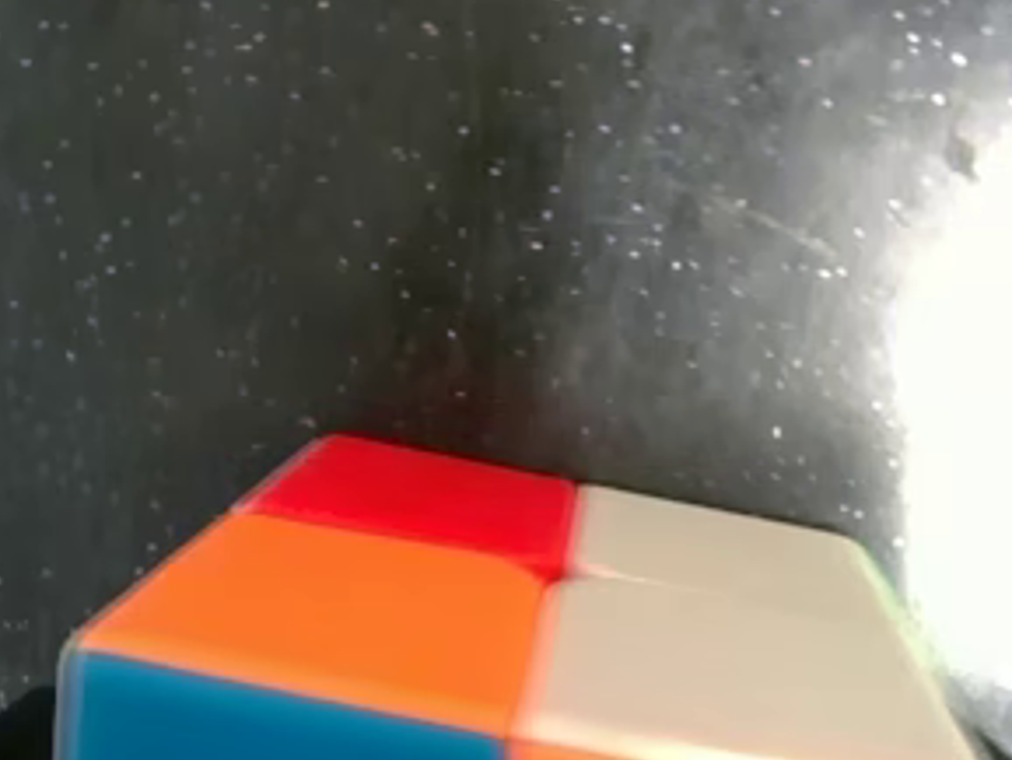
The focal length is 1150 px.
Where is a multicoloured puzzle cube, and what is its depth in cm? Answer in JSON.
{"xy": [506, 723], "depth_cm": 6.2}
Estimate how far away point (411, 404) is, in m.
0.109
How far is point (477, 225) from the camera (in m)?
0.105
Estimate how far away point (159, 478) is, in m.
0.116
